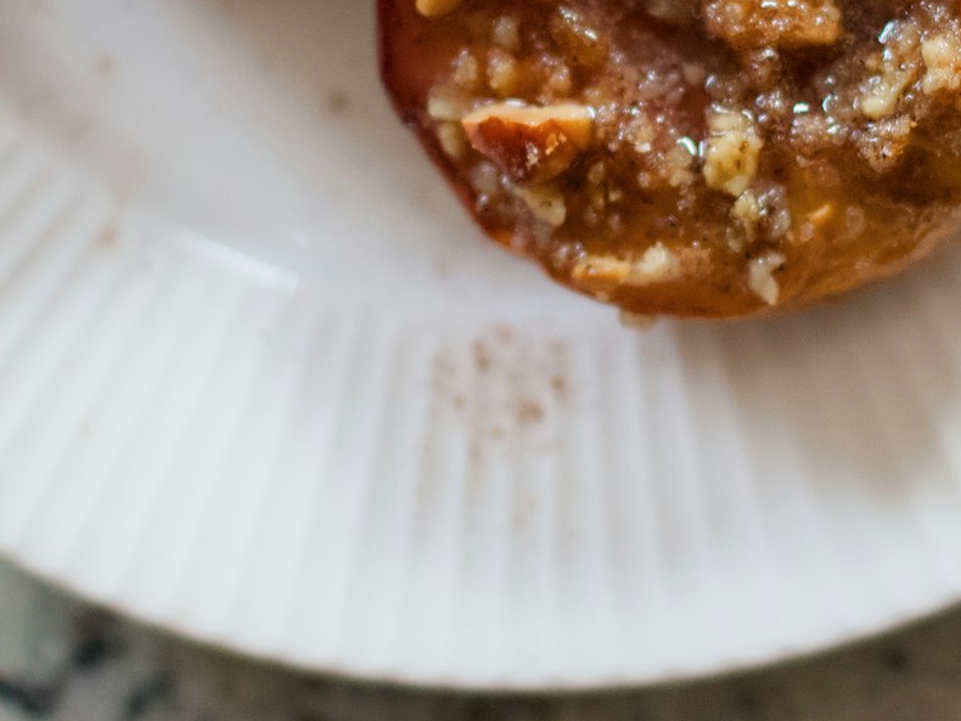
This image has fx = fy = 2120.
1. Distance of the chopped walnut piece @ (775,5) from the lens in mm? A rough figure will do. Format: JSON
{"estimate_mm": 199}
